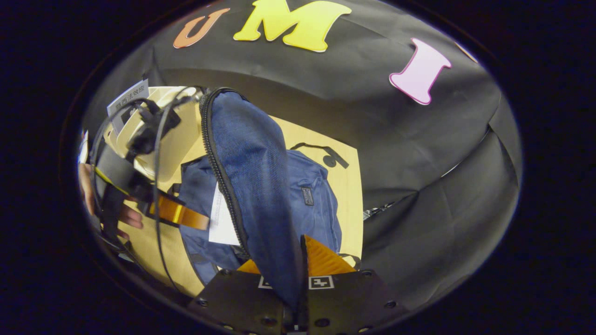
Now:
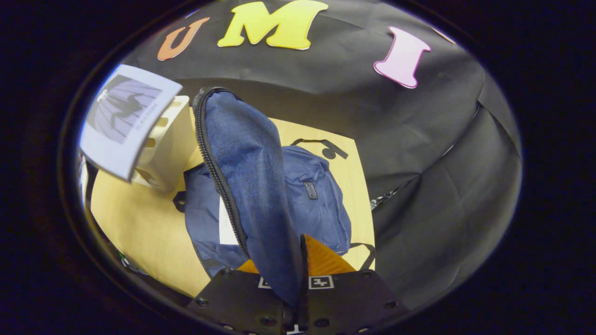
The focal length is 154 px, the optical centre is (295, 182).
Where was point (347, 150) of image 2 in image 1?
[348, 160]
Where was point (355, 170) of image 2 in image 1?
[353, 180]
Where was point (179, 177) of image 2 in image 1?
[175, 168]
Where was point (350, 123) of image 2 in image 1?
[355, 133]
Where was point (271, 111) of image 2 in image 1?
[277, 111]
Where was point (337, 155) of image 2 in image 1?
[337, 164]
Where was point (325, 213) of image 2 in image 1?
[319, 220]
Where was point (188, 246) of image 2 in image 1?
[177, 239]
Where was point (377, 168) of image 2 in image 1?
[375, 180]
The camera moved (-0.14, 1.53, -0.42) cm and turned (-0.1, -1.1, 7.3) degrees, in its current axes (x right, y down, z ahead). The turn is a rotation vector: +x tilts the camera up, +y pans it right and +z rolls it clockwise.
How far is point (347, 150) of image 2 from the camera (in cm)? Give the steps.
In image 1: (348, 160)
Lens distortion: too large to triangulate
Depth by eye ≈ 59.1 cm
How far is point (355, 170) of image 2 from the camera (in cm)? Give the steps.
In image 1: (353, 180)
Lens distortion: small
Without the rotation = (353, 180) rotated by (0.1, 1.1, -7.3) degrees = (356, 172)
Shift in y = 172 - 170 = 2 px, too small to triangulate
Depth by eye ≈ 53.4 cm
